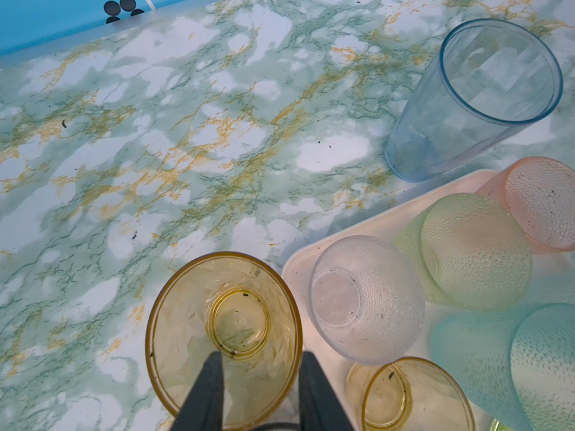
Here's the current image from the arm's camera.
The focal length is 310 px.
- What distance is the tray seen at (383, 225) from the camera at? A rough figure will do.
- 32 centimetres
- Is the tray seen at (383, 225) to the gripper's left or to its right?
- right
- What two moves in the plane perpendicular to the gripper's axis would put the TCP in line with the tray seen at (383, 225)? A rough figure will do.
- 13 centimetres right and 9 centimetres down
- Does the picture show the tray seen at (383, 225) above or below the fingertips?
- above
